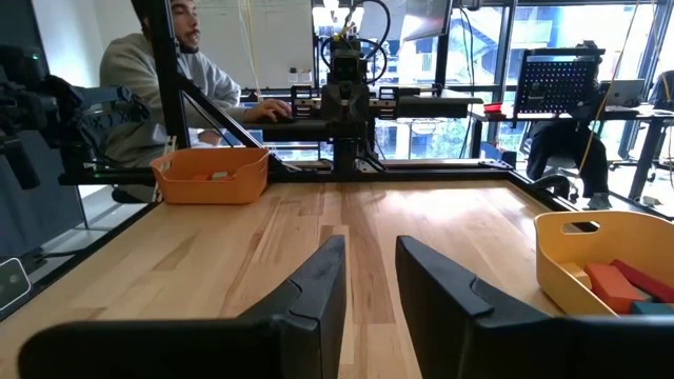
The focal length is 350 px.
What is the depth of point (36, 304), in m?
0.37
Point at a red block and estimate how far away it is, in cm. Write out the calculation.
Position in the image: (614, 290)
Edge pixels: (590, 263), (630, 308)
Size in pixels = √((630 - 590)² + (308 - 263)²) = 60 px
Physical size ≈ 5.7 cm
Distance = focal length · physical size / size in pixels = 350 · 5.7 / 60 = 33.2 cm
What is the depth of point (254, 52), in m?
3.01
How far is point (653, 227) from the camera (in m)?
0.37
